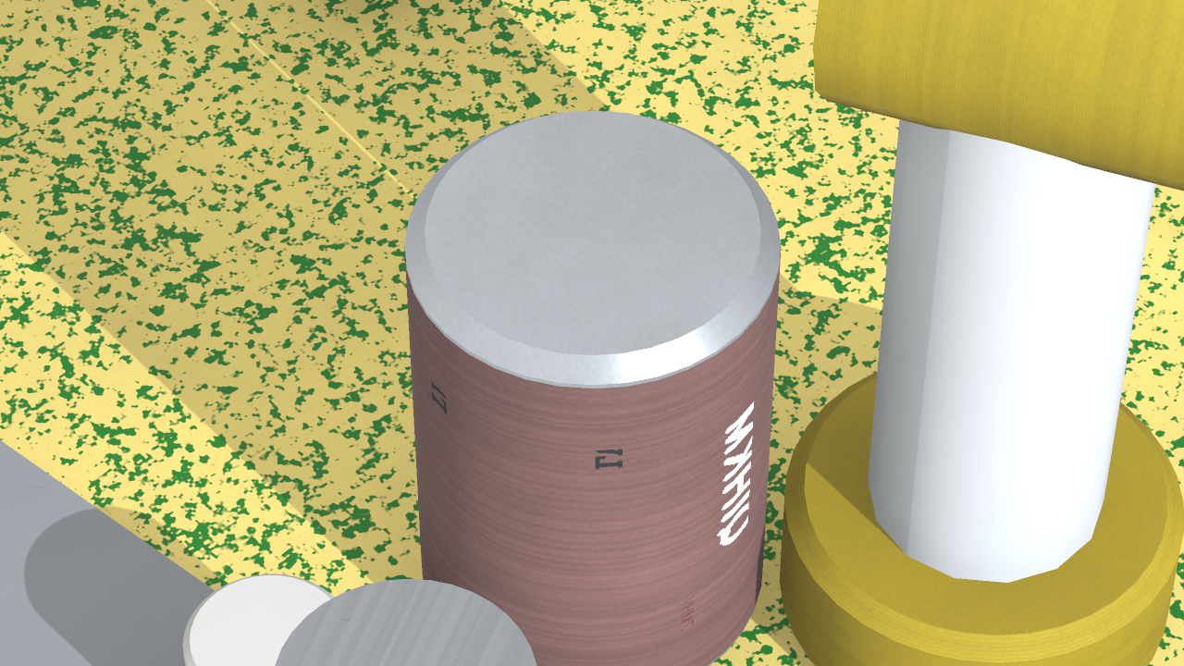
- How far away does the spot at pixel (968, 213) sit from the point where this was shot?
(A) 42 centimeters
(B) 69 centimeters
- B
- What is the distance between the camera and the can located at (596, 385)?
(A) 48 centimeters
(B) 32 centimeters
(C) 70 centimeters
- C
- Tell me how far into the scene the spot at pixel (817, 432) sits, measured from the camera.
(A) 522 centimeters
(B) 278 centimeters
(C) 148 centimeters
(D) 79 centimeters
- D
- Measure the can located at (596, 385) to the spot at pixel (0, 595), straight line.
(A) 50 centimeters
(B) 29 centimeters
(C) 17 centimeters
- C
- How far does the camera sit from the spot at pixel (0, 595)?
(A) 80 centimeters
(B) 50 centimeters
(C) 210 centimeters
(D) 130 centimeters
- A
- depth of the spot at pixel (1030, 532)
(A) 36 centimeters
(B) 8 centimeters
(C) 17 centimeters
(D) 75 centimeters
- D
